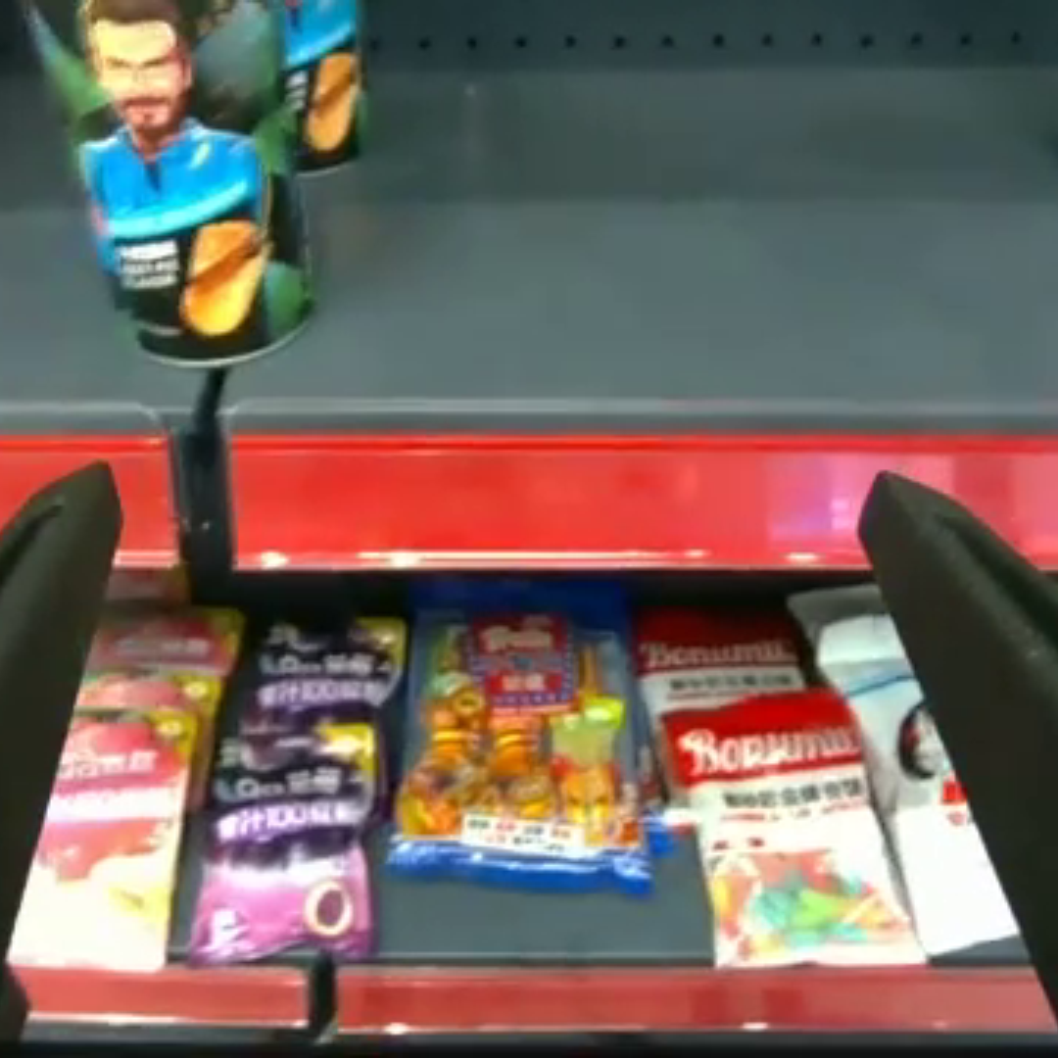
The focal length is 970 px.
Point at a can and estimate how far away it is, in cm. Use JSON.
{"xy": [163, 69], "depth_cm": 24.4}
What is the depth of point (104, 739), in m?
0.65
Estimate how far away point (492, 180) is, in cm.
40.1
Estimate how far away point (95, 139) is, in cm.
26.2
